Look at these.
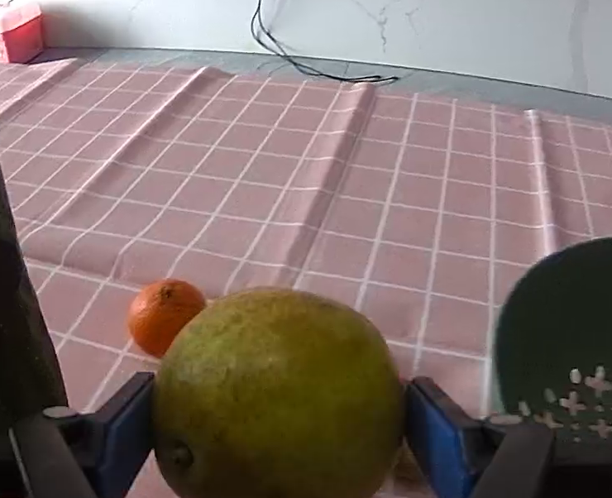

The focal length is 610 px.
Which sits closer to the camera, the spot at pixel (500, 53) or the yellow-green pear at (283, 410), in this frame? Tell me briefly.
The yellow-green pear at (283, 410), it seems.
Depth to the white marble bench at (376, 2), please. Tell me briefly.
Depth: 160.9 cm.
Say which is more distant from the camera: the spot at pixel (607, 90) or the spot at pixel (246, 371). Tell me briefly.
The farther one is the spot at pixel (607, 90).
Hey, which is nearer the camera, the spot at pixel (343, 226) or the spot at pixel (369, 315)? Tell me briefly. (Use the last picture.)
The spot at pixel (369, 315) is nearer the lens.
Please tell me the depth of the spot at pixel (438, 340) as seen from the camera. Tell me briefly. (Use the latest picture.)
Estimated at 33.3 cm.
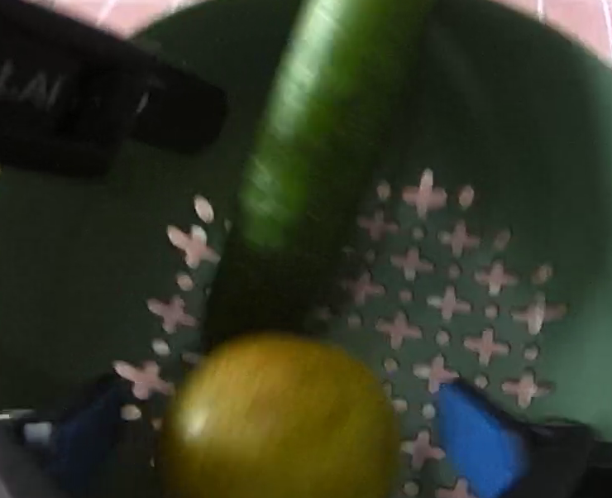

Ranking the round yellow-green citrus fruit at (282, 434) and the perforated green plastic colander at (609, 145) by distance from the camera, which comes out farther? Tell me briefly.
Probably the perforated green plastic colander.
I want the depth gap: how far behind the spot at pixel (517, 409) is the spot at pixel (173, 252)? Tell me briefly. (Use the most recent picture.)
Looks like 2.9 cm.
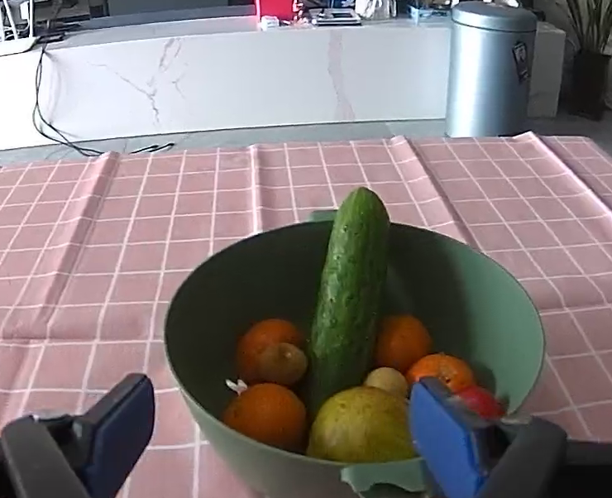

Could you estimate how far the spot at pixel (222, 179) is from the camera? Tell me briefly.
Its depth is about 63.4 cm.
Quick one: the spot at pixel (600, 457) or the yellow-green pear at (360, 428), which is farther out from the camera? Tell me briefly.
The yellow-green pear at (360, 428) is further.
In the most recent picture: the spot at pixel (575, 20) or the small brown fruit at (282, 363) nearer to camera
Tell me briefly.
Going with the small brown fruit at (282, 363).
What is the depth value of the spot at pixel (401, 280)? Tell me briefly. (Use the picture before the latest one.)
21.9 cm.
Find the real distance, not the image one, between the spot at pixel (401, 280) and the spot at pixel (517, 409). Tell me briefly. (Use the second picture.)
Around 6.1 cm.
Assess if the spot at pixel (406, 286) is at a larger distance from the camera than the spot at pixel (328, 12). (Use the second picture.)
Yes.
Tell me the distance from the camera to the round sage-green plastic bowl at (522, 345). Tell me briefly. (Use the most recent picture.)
It's 31.4 cm away.
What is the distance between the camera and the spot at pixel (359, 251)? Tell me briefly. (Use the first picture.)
That's 39.6 cm.
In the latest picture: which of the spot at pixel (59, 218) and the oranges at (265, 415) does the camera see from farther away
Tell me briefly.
The spot at pixel (59, 218), by depth.
